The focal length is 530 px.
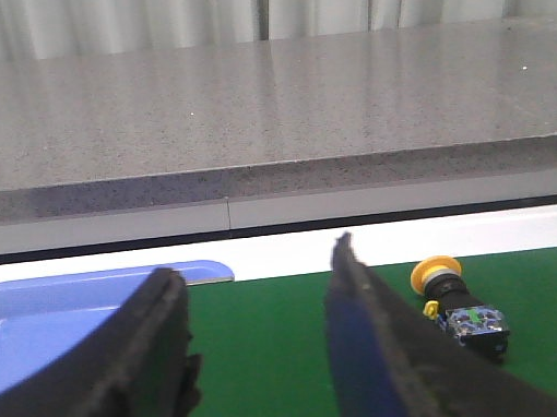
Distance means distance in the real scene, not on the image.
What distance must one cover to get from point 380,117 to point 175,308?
2.078 feet

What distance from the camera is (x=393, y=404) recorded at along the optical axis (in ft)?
0.26

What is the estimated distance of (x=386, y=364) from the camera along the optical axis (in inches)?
3.25

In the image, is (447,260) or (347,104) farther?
(347,104)

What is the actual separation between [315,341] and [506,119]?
422 millimetres

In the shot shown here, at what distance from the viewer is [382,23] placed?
1170 millimetres

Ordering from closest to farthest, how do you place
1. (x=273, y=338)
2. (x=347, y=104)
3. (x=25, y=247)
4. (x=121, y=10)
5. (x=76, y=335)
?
(x=273, y=338) → (x=76, y=335) → (x=25, y=247) → (x=347, y=104) → (x=121, y=10)

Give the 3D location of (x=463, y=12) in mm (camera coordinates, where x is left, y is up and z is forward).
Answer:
(-418, 444, 1211)

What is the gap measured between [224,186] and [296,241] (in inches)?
4.22

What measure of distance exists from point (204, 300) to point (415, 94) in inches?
19.15

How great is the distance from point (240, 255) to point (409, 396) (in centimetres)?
54.2

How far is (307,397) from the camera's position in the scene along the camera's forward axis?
13.83 inches

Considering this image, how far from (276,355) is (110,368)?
317mm

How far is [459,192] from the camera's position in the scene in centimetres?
65.2

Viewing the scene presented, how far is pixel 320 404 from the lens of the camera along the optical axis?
347 mm

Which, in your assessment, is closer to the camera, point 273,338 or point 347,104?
point 273,338

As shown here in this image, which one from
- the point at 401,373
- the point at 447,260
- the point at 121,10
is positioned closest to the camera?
the point at 401,373

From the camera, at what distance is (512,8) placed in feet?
4.00

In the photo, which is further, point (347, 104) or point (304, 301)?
point (347, 104)

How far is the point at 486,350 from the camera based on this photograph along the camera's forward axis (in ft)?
1.19

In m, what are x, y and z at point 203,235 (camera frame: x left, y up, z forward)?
(0.090, -0.032, 0.644)

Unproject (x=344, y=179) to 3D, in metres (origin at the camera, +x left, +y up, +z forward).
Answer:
(-0.076, 0.033, 0.617)

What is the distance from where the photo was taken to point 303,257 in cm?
60.3
